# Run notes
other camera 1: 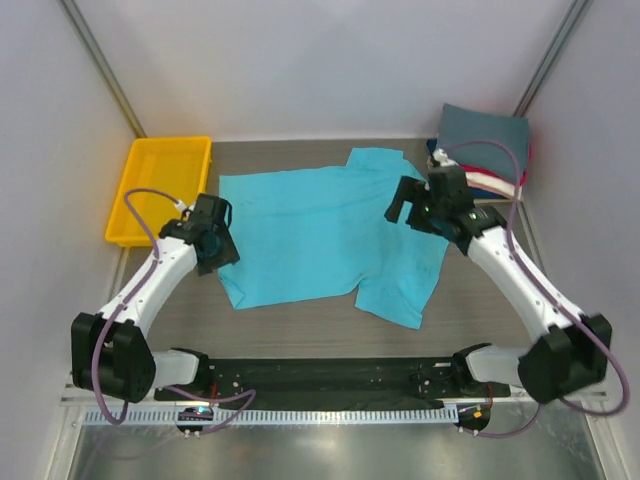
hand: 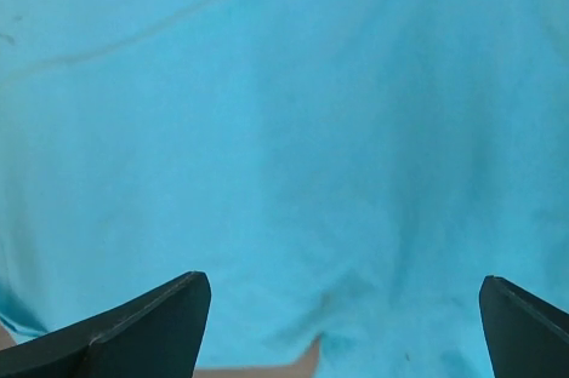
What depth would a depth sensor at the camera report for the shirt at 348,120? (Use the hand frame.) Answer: I'd say 32.6 cm.
